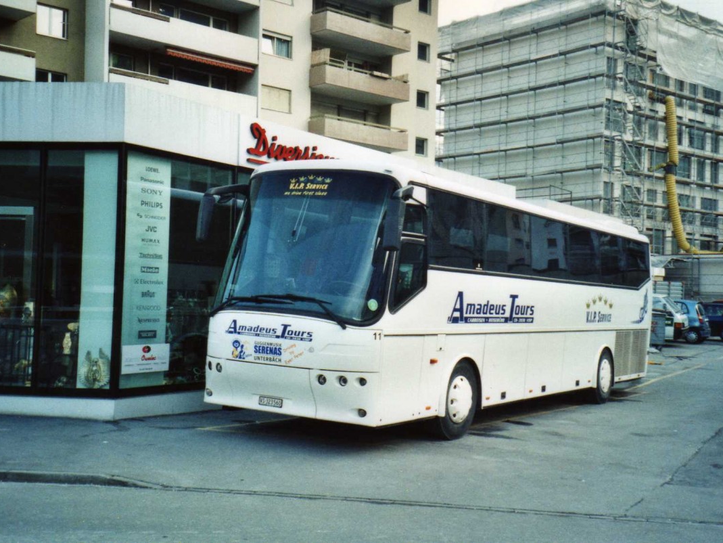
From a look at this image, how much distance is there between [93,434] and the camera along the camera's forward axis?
10037 millimetres

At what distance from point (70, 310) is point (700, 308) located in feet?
101

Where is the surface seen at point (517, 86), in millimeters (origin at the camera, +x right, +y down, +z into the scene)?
(11291, -13426, 62976)

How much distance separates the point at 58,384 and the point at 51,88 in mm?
3793

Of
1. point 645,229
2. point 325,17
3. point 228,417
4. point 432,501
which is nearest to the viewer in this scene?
point 432,501

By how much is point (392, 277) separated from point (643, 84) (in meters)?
55.2

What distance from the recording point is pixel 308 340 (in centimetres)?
924

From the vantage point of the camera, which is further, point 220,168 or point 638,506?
point 220,168

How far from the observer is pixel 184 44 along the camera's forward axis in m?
34.9

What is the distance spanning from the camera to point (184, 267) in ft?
40.9

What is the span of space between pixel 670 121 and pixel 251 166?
5326cm

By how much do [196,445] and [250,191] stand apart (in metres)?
3.01

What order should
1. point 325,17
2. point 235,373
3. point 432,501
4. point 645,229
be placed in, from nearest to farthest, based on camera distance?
1. point 432,501
2. point 235,373
3. point 325,17
4. point 645,229

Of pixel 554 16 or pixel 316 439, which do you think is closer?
pixel 316 439

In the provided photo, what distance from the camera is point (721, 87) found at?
59.8 m

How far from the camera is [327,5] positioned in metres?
42.1

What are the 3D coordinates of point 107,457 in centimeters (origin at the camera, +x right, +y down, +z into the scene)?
(-253, 185, 871)

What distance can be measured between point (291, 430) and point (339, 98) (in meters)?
33.0

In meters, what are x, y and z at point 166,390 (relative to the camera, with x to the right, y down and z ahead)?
(-2.69, 1.63, 12.01)

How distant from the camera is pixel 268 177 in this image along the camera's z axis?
10.3m

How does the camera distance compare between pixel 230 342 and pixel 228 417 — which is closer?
pixel 230 342

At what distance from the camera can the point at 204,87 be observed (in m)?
34.9

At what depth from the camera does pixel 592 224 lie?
15.2 m
